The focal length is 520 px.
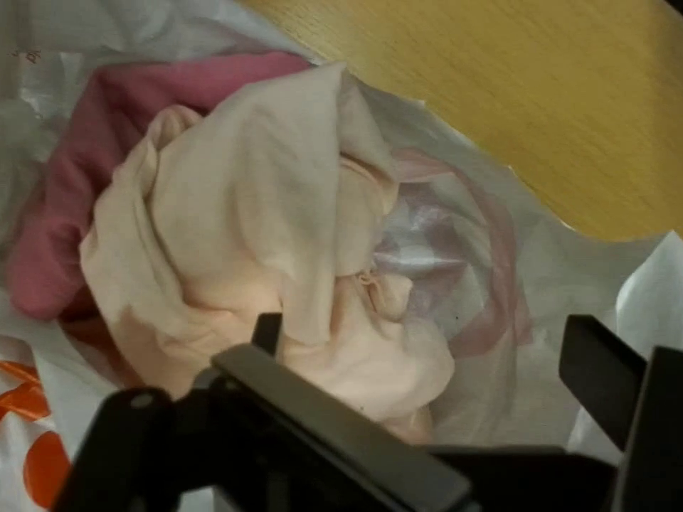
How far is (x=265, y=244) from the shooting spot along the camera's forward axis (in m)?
0.22

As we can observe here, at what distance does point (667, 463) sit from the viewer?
8.3cm

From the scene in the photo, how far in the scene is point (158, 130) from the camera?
0.23 metres

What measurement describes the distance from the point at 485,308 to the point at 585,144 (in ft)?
0.51

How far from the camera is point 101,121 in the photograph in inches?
9.22

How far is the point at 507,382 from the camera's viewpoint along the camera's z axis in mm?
327

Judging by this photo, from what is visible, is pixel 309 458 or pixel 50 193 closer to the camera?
pixel 309 458

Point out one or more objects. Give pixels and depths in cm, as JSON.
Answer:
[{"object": "pink t-shirt", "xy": [72, 207], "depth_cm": 22.7}, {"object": "crumpled peach t-shirt", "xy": [253, 207], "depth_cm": 22.0}]

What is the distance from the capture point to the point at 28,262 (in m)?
0.23

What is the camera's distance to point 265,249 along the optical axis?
22.1 centimetres

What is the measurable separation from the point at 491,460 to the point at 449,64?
1.012ft

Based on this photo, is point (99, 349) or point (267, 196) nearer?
point (267, 196)

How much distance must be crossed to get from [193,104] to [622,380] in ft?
0.68

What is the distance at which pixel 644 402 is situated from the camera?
100 mm

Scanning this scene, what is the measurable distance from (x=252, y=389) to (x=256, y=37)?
190 millimetres

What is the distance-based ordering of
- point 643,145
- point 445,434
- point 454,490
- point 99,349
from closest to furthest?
1. point 454,490
2. point 99,349
3. point 445,434
4. point 643,145

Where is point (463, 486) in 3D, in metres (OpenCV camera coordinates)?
(0.017, 0.032, 0.073)

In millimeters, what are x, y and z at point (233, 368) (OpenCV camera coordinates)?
(-23, 24, 110)
